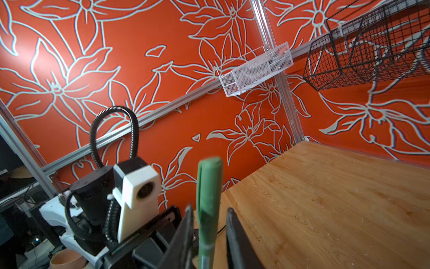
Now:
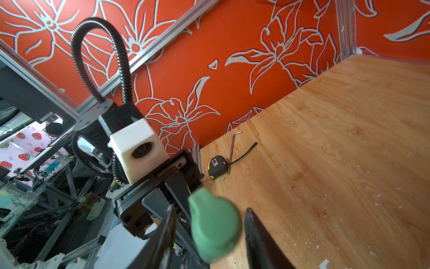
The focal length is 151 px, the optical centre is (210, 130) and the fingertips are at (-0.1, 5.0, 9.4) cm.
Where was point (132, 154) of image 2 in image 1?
[138, 191]
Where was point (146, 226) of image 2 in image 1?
out of view
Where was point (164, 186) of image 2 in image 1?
[155, 236]
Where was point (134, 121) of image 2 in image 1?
[142, 166]
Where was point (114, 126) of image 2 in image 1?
[127, 170]
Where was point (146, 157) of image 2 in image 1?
[146, 199]
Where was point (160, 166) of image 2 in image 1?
[150, 221]
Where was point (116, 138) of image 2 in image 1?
[129, 177]
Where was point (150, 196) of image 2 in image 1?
[142, 246]
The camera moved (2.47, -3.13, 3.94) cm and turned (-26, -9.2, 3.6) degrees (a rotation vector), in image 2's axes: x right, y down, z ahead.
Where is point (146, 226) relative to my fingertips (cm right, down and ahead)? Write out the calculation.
In image 1: out of view, so can't triangulate
Depth by eye: about 18.2 cm
Right of the camera: about -7.7 cm
Down from the camera: about 10.9 cm
From the fingertips = (right, down, depth) - fingertips = (-7.7, 10.9, 18.2) - (-0.1, 5.0, 9.4) = (-7.6, 5.9, 8.8) cm
Between the fingers? no
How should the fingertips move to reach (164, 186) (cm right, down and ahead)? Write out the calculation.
In image 1: (155, 236)
Lens distortion: small
With the camera's turn undone = (155, 236) rotated by (26, 9.2, -3.6) degrees = (192, 154)
Shift in y = 154 - 186 = -32 px
Pixels from centre = 154 - 130 = 24 px
Depth = (focal length * move down - pixels from centre * move ahead) / shift = (151 * (-3.13) - 24 * 3.94) / (-32) = (-472.63 - 94.56) / (-32) = -567.19 / (-32) = 17.7 cm
Right of the camera: about -5.4 cm
Down from the camera: about 6.2 cm
From the fingertips = (right, down, depth) - fingertips = (-5.4, 6.2, 17.7) - (-0.1, 5.0, 9.4) = (-5.3, 1.2, 8.3) cm
Between the fingers? no
